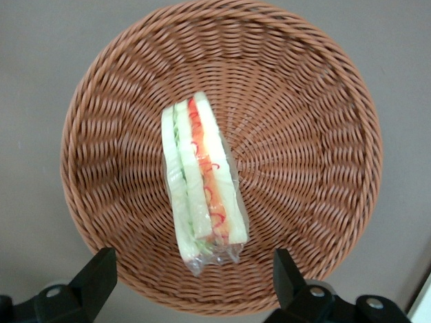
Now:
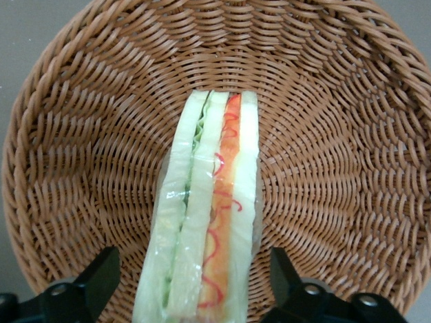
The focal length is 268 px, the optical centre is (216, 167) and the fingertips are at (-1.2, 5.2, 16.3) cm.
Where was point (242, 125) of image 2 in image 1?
[201, 116]
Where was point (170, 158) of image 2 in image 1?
[165, 158]
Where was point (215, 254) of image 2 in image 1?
[212, 198]
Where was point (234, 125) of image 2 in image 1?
[197, 119]
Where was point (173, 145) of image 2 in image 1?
[164, 149]
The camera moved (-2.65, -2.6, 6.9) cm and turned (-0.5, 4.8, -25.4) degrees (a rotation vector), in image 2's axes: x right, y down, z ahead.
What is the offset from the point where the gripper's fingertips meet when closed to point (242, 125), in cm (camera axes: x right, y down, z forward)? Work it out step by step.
In image 1: (201, 116)
Lens distortion: small
Without the rotation = (201, 116) rotated by (0.5, -4.8, 25.4) degrees = (203, 107)
Disparity in x = 203 − 242 = -39 px
Pixels from centre = 203 − 216 = -13 px
Depth = (focal length × move right − pixels from centre × move ahead) ÷ disparity = (268 × (-2.65) − (-13) × 6.9) ÷ (-39) = (-710.2 − (-89.7)) ÷ (-39) = -620.5 ÷ (-39) = 15.9 cm
Right of the camera = (x − centre x) × depth ÷ focal length = (242 − 216) × 15.9 ÷ 268 = 1.5 cm
Down from the camera = (y − centre y) × depth ÷ focal length = (125 − 167) × 15.9 ÷ 268 = -2.5 cm
From the fingertips = (right, down, depth) − fingertips = (1.5, -2.5, 15.9) − (-1.2, 5.2, 16.3) = (2.7, -7.7, -0.4) cm
Would the fingertips close on that exact spot? no
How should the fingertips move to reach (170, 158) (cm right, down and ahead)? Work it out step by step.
In image 1: (165, 158)
Lens distortion: small
Without the rotation = (165, 158) rotated by (0.5, -4.8, 25.4) degrees = (152, 129)
Disparity in y = 129 − 158 = -29 px
Pixels from centre = 129 − 167 = -38 px
Depth = (focal length × move down − pixels from centre × move ahead) ÷ disparity = (268 × (-2.6) − (-38) × 6.9) ÷ (-29) = (-696.8 − (-262.2)) ÷ (-29) = -434.6 ÷ (-29) = 15.0 cm
Right of the camera = (x − centre x) × depth ÷ focal length = (170 − 216) × 15.0 ÷ 268 = -2.6 cm
Down from the camera = (y − centre y) × depth ÷ focal length = (158 − 167) × 15.0 ÷ 268 = -0.5 cm
From the fingertips = (right, down, depth) − fingertips = (-2.6, -0.5, 15.0) − (-1.2, 5.2, 16.3) = (-1.4, -5.7, -1.3) cm
Would the fingertips close on that exact spot? no
